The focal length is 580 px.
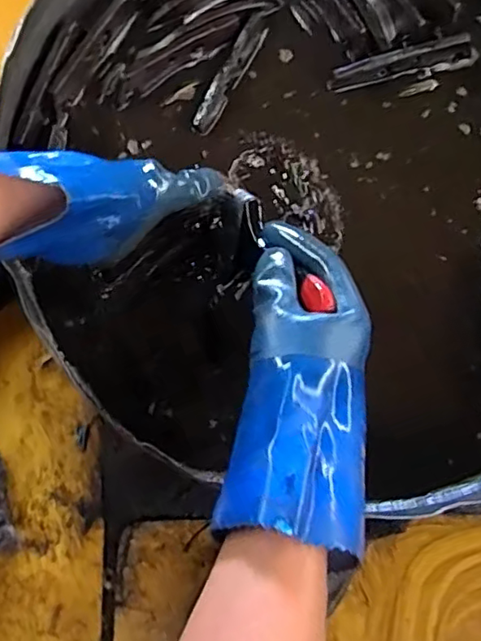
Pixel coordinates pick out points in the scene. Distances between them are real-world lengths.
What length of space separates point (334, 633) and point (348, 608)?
1.55 inches

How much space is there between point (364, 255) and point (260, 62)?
0.697 ft

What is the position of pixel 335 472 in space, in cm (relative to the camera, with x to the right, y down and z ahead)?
(5.2, 8.4, 32.9)

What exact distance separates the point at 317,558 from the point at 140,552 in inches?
22.40

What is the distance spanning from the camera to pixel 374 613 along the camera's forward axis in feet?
2.601

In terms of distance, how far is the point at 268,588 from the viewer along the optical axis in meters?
0.289

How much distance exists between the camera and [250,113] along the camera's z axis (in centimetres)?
54.7

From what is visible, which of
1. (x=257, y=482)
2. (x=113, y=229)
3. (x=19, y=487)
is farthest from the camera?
(x=19, y=487)

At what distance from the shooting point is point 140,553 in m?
0.805

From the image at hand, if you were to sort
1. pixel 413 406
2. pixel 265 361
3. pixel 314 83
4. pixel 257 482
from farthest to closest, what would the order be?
pixel 314 83
pixel 413 406
pixel 265 361
pixel 257 482

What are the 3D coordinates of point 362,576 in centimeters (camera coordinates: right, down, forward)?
(16.4, 34.3, 80.1)

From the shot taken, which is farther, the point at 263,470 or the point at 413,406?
the point at 413,406

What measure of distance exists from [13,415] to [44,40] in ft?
1.668

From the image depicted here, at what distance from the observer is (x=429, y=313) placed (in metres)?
0.531

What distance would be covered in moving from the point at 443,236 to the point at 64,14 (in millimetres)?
408

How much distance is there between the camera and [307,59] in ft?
1.863

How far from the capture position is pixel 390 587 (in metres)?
0.797

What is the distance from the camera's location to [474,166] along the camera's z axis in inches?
21.52

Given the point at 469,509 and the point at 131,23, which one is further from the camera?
the point at 469,509

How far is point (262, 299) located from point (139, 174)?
138 mm

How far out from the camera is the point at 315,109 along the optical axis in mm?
556

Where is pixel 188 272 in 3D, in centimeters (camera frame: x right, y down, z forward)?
(-4.5, -4.2, 50.3)

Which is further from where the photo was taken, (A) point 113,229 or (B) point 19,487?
(B) point 19,487
